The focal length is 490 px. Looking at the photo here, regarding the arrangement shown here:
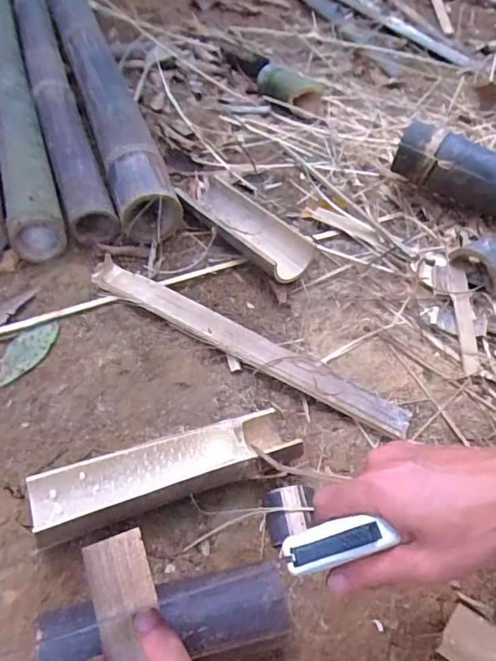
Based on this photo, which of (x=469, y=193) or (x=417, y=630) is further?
(x=469, y=193)

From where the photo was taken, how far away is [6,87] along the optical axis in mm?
862

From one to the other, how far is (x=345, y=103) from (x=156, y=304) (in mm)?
681

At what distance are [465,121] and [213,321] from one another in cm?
73.0

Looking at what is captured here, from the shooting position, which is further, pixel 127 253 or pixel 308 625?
pixel 127 253

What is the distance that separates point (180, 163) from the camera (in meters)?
0.86

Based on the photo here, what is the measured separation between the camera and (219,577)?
39.3 cm

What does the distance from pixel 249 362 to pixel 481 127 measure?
0.73 meters

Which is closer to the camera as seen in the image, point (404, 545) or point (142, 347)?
point (404, 545)

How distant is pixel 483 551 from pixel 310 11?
163.0 centimetres

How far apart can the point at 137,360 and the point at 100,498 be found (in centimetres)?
17.1

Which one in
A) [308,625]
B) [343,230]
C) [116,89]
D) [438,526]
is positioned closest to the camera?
[438,526]

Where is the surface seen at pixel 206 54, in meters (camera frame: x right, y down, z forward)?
(-0.101, -0.677, 1.202)

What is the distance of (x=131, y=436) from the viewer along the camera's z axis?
51.0cm

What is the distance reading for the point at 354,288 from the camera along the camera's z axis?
66.8 centimetres

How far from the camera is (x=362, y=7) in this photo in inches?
59.95

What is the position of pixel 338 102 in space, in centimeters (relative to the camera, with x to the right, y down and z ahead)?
(19.0, -47.5, 102.3)

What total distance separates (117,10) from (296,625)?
4.536ft

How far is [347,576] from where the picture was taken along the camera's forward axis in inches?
12.03

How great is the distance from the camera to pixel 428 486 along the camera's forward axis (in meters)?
0.29

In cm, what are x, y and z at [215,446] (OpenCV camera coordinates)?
(-3.3, 11.6, 49.4)

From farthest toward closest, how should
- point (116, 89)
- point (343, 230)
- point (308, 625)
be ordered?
point (116, 89) > point (343, 230) > point (308, 625)

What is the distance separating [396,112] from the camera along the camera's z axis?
1015mm
